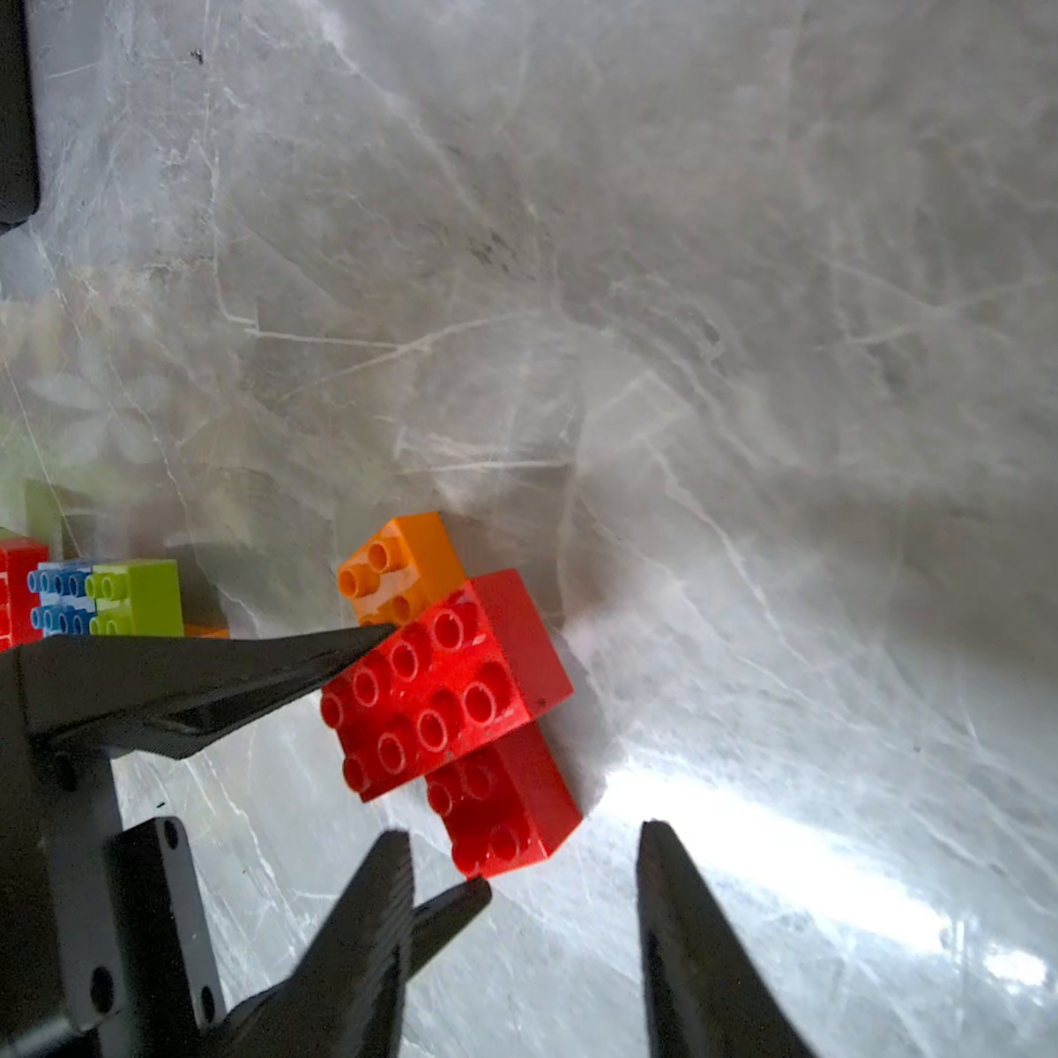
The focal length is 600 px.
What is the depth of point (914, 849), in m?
0.12
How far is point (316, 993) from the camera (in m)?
0.07
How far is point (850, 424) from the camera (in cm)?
12.3
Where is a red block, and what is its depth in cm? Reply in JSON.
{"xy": [465, 677], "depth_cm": 13.8}
